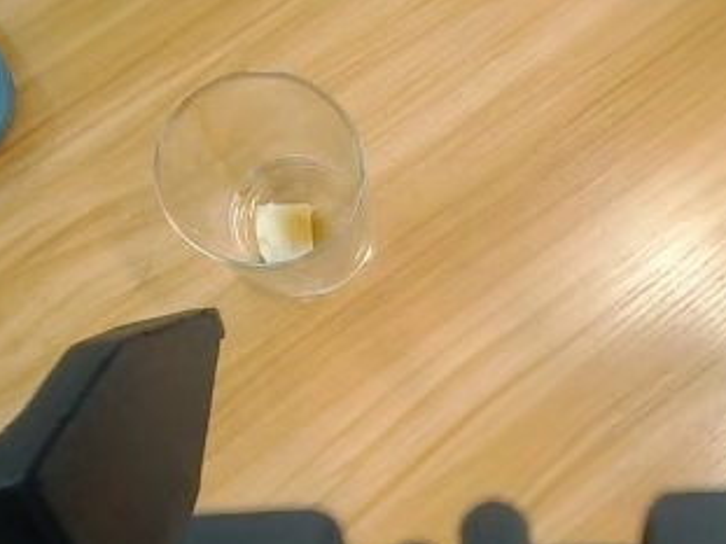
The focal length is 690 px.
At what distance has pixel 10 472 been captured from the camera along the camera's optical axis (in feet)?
0.258

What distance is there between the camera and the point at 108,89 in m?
0.358

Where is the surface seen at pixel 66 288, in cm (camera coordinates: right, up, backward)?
(-13.3, -0.9, -34.3)

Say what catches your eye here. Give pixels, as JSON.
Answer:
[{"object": "glass", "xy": [264, 180]}]

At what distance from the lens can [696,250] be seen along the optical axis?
1.055ft

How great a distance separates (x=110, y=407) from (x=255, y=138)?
26.0 cm

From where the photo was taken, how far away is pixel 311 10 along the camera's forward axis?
35.7cm

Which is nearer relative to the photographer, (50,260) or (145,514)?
(145,514)

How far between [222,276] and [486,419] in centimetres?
14.0

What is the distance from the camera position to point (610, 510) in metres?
0.304

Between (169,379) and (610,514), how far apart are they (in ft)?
0.860

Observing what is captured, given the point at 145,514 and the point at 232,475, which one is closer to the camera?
the point at 145,514

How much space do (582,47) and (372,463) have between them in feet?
0.741

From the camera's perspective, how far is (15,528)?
0.078 metres

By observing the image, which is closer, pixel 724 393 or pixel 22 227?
pixel 724 393

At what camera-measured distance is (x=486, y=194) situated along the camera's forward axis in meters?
0.335

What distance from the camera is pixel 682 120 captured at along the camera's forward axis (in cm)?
33.3

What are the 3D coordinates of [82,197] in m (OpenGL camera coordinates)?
(-0.126, 0.032, -0.350)
